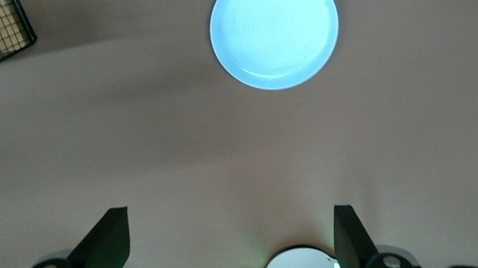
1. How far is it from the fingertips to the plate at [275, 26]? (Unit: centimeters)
38.7 centimeters
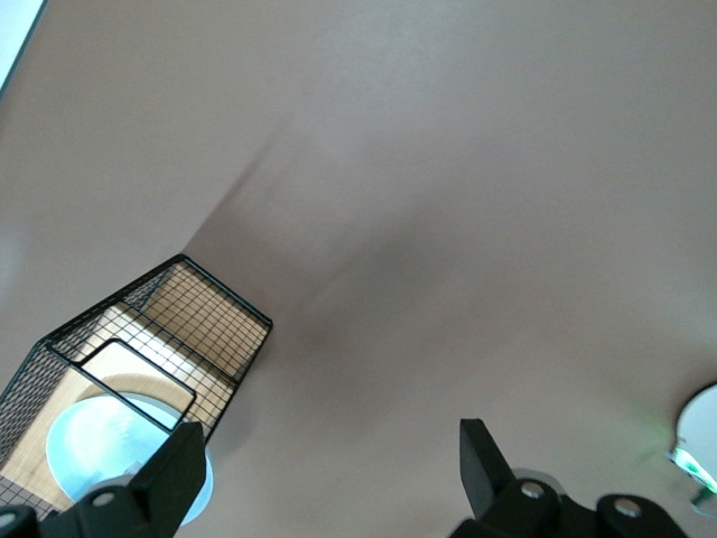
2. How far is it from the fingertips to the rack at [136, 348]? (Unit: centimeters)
33.8 centimeters
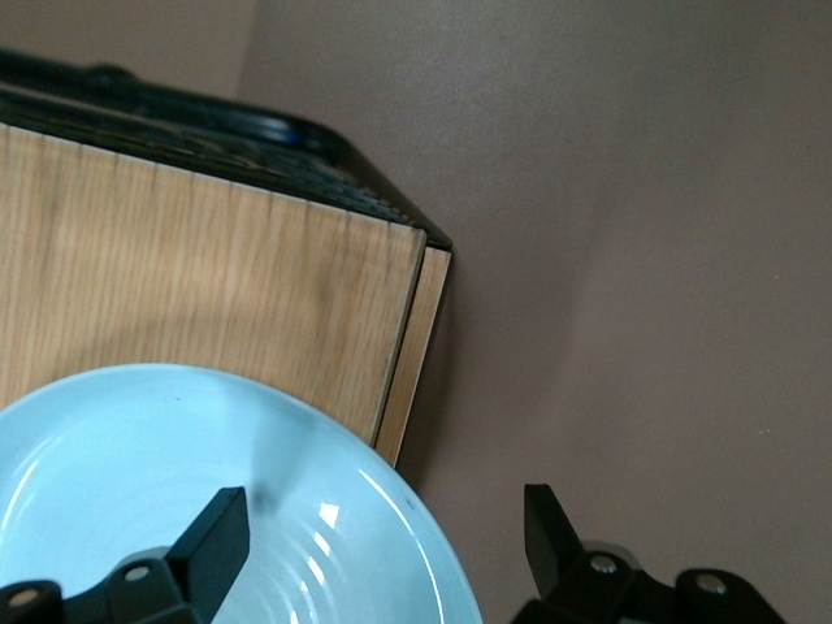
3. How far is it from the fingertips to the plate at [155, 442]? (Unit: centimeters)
7.4 centimeters
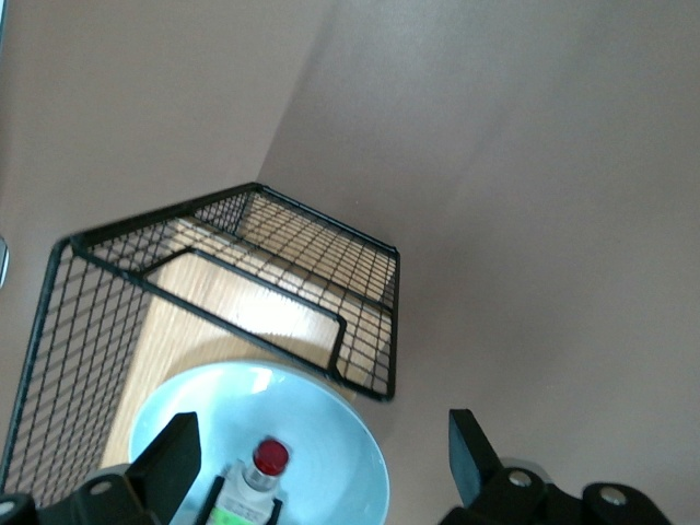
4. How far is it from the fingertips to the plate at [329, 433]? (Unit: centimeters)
13.3 centimeters
